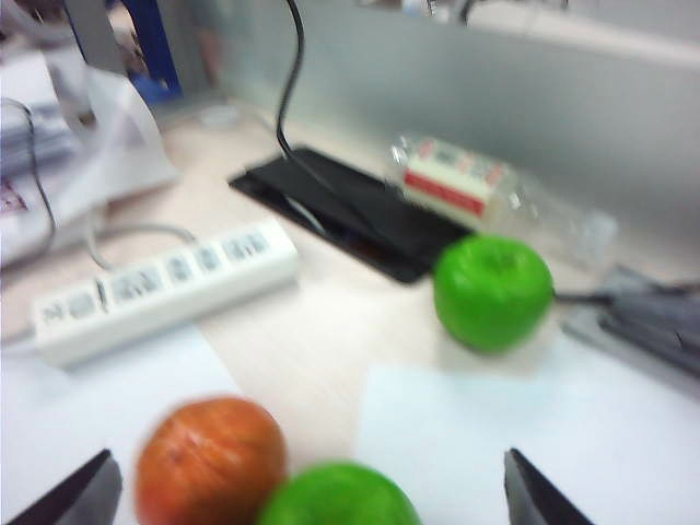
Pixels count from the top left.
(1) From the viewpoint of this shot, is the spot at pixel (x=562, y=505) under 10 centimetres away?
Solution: yes
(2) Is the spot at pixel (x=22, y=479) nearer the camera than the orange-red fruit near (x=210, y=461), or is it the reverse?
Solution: the orange-red fruit near (x=210, y=461)
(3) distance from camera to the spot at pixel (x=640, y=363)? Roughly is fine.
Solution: about 34 centimetres
